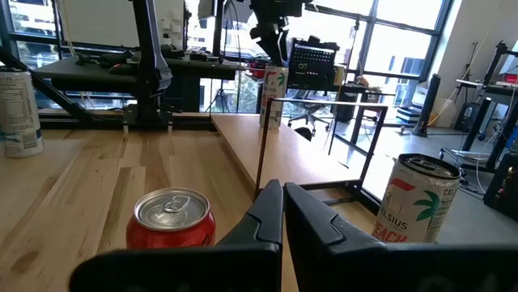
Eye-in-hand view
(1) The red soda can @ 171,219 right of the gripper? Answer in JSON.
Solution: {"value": false}
